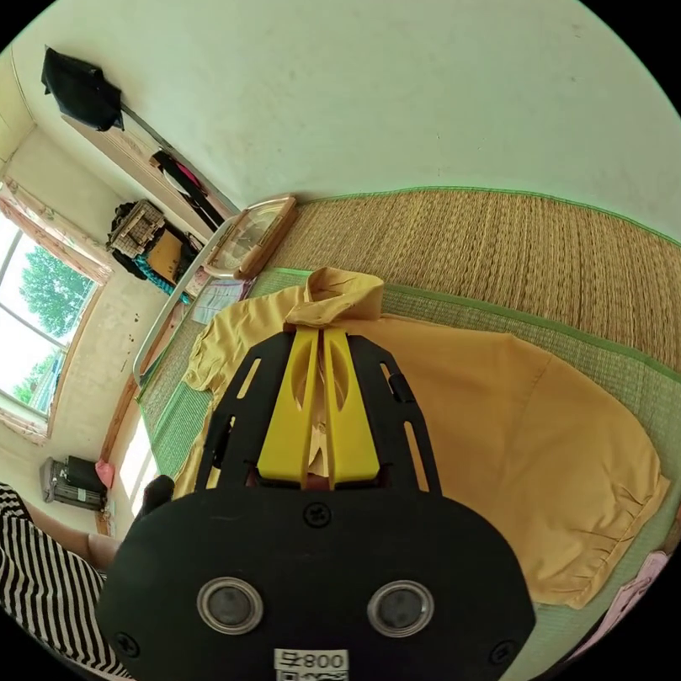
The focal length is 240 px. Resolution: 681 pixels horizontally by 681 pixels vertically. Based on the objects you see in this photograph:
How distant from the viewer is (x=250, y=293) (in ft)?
2.138

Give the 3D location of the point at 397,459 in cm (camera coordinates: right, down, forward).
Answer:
(1.7, 3.5, 6.5)

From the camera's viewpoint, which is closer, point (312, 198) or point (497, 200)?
point (497, 200)

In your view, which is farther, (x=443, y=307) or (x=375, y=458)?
(x=443, y=307)

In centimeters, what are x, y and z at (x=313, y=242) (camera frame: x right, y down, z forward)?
(-7.0, -26.5, 59.9)

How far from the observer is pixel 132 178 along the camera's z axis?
109.8cm

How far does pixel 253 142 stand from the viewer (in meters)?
0.534

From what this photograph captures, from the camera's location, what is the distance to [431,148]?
1.196ft

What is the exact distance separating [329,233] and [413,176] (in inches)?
10.04

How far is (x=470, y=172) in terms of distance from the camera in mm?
371

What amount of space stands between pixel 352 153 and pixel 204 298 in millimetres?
697

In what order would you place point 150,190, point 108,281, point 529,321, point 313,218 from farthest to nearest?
point 108,281
point 150,190
point 313,218
point 529,321

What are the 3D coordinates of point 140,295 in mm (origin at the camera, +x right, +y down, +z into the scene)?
(-2426, -540, 2188)

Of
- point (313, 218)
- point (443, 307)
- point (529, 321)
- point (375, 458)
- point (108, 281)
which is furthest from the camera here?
point (108, 281)

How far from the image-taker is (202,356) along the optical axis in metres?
0.628

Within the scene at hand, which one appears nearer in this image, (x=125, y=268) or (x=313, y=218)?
(x=313, y=218)

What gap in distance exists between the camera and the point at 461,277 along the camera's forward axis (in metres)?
0.350

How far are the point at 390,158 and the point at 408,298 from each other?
0.342m

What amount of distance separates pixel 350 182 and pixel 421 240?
0.302 metres

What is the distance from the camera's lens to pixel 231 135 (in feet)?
1.708

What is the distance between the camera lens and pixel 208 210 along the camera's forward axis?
936 mm

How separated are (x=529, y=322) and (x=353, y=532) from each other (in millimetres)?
351

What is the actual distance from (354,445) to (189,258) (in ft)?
8.049
